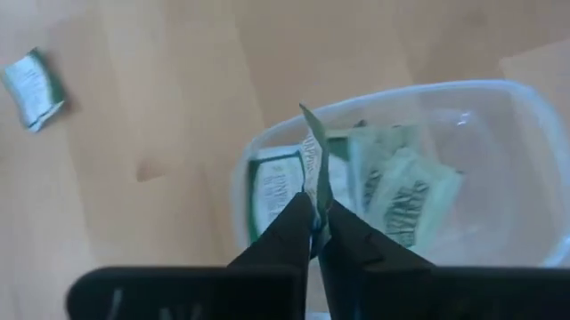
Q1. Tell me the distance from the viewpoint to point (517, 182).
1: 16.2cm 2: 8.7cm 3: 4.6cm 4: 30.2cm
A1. 1

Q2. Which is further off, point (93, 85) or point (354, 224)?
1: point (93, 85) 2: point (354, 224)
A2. 1

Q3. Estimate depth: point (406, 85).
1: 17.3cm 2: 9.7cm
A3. 1

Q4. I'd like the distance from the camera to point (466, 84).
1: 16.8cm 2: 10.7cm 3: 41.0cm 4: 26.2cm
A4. 1

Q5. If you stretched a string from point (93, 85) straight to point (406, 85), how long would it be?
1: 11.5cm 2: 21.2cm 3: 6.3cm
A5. 2

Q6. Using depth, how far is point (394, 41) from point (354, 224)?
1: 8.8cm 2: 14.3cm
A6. 2

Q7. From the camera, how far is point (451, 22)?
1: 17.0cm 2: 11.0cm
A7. 1

